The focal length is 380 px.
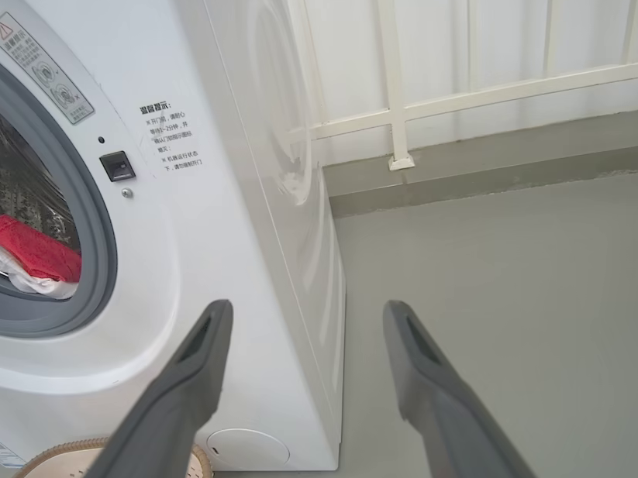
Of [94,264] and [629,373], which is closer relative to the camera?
[94,264]

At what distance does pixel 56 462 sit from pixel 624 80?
157.7 cm

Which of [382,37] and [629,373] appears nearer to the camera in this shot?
[629,373]

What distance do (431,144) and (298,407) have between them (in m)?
1.096

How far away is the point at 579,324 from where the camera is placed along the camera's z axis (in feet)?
2.060

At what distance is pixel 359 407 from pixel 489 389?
19.7cm

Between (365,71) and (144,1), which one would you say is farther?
(365,71)

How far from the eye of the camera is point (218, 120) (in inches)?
10.27

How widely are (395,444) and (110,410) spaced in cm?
38.6

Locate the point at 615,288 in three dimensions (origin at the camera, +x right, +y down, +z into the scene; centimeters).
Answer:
(51.9, 8.8, 67.9)

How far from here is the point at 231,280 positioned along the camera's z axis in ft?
1.044

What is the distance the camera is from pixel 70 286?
449 millimetres

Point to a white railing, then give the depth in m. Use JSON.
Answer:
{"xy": [498, 93], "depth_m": 1.139}

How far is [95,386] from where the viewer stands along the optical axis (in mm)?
419

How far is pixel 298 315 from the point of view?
388 millimetres

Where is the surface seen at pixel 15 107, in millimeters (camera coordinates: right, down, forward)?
(-223, -98, 273)

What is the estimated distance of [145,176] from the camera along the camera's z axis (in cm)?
29.5

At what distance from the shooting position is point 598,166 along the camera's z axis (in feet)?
3.329
